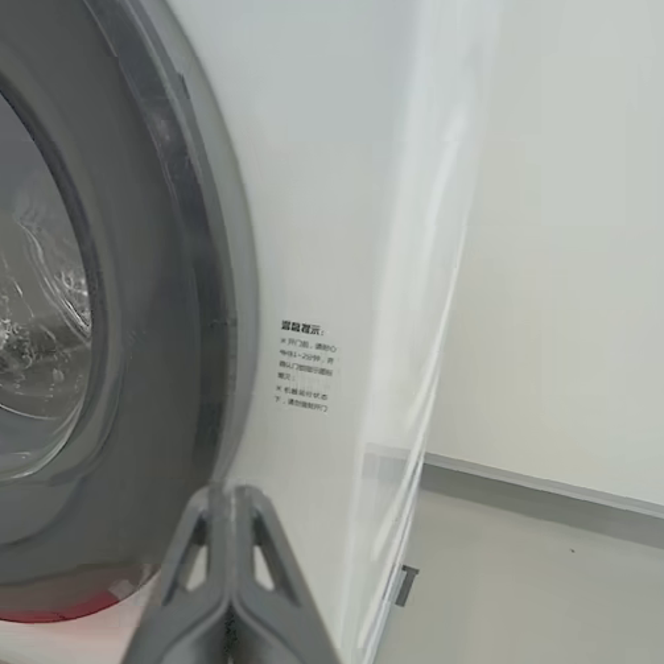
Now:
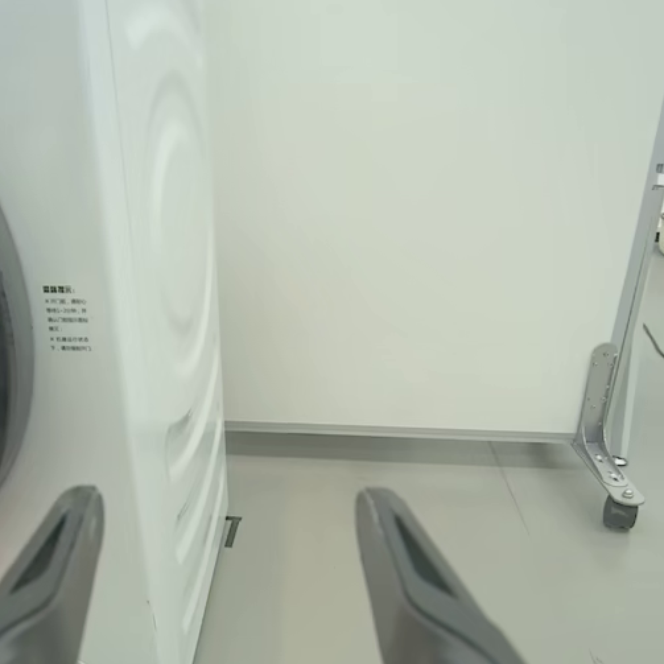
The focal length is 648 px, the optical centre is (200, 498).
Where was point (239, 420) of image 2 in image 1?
[438, 454]
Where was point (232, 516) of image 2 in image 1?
[409, 567]
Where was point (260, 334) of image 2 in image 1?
[485, 363]
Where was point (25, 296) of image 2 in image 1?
[256, 325]
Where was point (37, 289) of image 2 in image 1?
[274, 319]
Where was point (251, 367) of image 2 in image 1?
[464, 399]
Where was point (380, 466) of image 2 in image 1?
[599, 540]
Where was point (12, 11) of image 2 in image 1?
out of view
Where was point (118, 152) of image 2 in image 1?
[421, 150]
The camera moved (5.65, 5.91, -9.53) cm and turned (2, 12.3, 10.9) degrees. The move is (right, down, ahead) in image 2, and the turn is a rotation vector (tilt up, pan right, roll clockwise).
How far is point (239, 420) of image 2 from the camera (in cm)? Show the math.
Match in image 1: (438, 454)
Lens distortion: small
Corrected for the turn = (438, 454) rotated by (-2, -12.3, -10.9) degrees = (280, 449)
Parallax in x = 280 - 239 = 41 px
Pixels from centre = 280 - 200 = 80 px
Depth = (focal length · move right - pixels from centre · move ahead) / parallax = (648 · 5.65 - 80 · (-9.53)) / 41 = (3661.2 - (-762.4)) / 41 = 4423.6 / 41 = 107.9 cm
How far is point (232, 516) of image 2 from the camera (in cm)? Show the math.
Match in image 1: (409, 567)
Lens distortion: small
Corrected for the turn = (409, 567) rotated by (-2, -12.3, -10.9) degrees = (275, 560)
Parallax in y = 560 - 516 = 44 px
Pixels from centre = 560 - 498 = 62 px
Depth = (focal length · move down - pixels from centre · move ahead) / parallax = (648 · 5.91 - 62 · (-9.53)) / 44 = (3829.68 - (-590.86)) / 44 = 4420.54 / 44 = 100.5 cm
